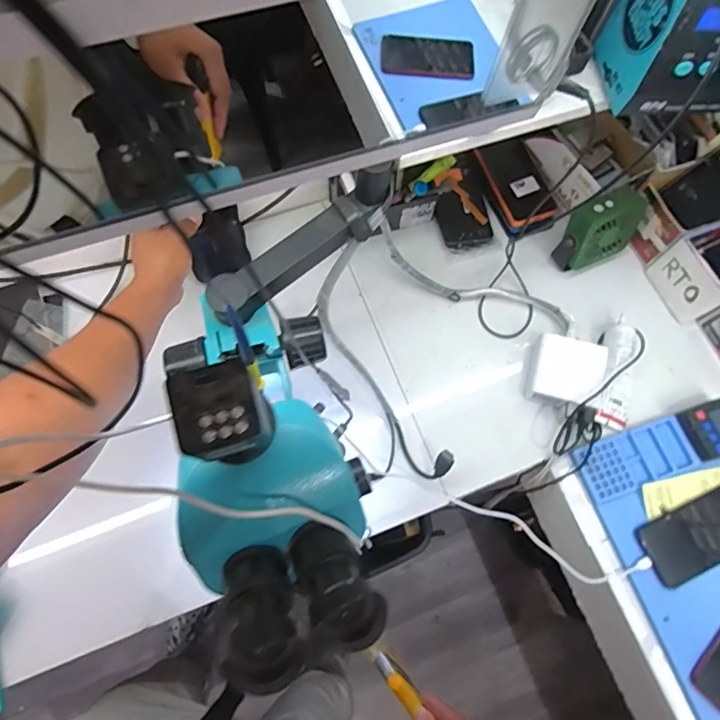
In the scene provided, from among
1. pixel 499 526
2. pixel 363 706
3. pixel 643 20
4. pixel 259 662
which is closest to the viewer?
pixel 259 662

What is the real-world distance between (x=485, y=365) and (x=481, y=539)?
2.729 feet

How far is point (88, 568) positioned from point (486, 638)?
103.2cm

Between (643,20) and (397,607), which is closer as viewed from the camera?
(643,20)

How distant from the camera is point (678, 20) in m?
0.36

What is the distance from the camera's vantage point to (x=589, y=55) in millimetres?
440

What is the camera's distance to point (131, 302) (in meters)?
0.50

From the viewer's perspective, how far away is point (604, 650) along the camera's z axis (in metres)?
0.64

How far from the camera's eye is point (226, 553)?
1.053 ft

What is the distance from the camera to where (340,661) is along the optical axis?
1.09 meters

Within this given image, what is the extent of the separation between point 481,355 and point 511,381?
2.13 inches

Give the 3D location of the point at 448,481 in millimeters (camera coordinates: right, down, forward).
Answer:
(112, 154, 603)

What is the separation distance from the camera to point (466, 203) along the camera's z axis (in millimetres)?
718

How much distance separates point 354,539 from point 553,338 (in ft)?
1.36

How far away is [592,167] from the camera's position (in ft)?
2.23

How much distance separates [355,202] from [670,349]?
1.663ft

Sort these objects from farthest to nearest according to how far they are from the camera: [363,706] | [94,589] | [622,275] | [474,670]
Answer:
[474,670] > [363,706] > [622,275] > [94,589]

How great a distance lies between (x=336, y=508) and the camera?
13.24 inches

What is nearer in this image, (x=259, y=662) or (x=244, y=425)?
(x=244, y=425)

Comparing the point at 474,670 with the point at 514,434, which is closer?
the point at 514,434

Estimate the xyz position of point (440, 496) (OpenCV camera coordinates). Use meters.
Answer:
(0.100, 0.169, 0.593)

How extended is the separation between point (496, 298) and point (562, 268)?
4.44 inches

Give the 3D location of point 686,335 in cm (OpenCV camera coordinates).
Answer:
(46.1, -3.5, 67.2)
